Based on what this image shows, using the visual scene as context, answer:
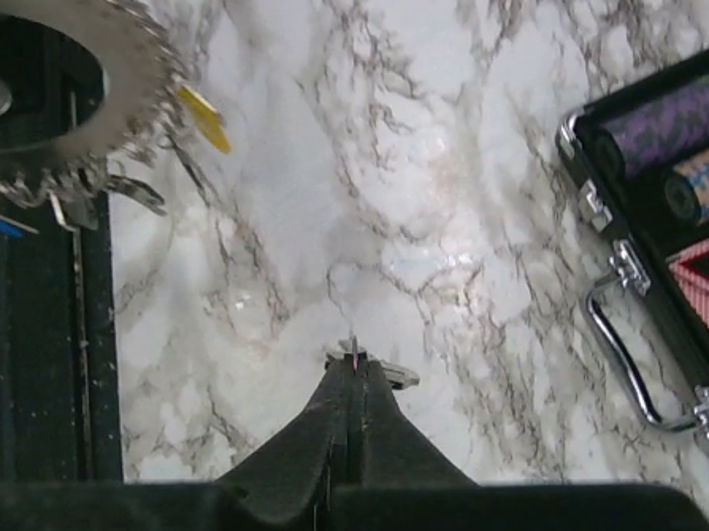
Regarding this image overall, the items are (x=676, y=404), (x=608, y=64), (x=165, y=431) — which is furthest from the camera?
(x=608, y=64)

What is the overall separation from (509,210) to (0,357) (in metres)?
0.36

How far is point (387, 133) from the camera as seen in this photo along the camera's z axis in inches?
17.07

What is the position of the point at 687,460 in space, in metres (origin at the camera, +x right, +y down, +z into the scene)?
(0.201, 0.117, 0.359)

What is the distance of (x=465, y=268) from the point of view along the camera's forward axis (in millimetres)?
404

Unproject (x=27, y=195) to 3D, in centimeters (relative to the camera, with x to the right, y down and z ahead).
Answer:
(-11.9, -2.5, 23.3)

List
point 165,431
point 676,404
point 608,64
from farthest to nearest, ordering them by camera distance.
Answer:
point 608,64 > point 165,431 > point 676,404

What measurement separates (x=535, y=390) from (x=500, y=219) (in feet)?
0.37

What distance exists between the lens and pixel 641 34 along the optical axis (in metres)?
0.43

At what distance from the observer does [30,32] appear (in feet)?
1.57

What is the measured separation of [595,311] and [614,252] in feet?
0.12

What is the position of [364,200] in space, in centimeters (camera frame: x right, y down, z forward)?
(0.7, -4.4, 42.4)

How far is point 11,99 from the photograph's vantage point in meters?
0.47

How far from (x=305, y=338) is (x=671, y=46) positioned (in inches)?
12.66

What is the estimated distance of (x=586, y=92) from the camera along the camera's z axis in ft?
1.39

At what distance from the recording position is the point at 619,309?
38.5 centimetres

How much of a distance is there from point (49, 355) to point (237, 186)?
0.17m

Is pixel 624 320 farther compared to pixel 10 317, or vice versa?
pixel 10 317

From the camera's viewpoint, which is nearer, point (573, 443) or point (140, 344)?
point (573, 443)

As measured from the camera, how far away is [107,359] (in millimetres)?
420

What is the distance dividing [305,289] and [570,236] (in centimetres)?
17.7

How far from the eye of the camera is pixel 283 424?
393mm
